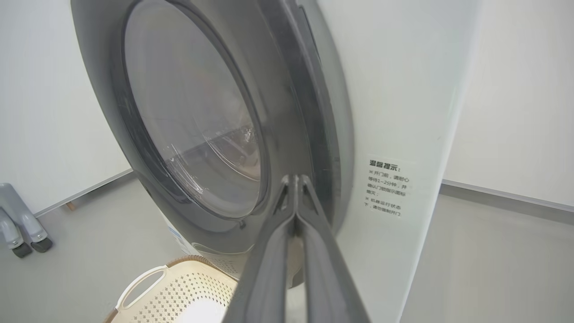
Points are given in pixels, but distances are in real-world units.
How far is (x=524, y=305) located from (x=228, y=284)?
25.89 inches

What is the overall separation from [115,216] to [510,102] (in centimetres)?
142.8

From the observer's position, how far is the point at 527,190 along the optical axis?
637 mm

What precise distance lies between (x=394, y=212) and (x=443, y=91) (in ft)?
0.32

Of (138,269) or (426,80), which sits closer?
(426,80)

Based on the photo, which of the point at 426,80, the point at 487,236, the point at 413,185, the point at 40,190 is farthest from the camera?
the point at 40,190

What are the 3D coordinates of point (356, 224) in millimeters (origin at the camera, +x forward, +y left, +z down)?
(214, -68, 46)

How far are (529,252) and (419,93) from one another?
29.89 inches

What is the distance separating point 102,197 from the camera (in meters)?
1.07

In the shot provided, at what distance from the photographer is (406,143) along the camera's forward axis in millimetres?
154

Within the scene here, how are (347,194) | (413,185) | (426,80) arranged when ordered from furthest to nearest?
(347,194)
(413,185)
(426,80)

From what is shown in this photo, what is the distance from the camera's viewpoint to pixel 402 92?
0.461ft

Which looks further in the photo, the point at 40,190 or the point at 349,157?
the point at 40,190

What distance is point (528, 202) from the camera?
2.338 ft

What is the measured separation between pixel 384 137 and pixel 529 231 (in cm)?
81.7

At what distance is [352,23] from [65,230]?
125.5 cm

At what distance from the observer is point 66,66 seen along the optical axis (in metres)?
0.82

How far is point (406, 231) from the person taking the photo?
0.19 meters

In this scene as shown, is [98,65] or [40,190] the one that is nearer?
[98,65]

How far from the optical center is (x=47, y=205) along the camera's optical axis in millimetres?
896

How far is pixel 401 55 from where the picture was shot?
13.1cm

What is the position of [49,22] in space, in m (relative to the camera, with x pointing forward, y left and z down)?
(0.741, 0.865, -0.561)

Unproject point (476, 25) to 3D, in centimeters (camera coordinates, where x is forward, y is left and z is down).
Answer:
(10.8, -9.8, -7.8)
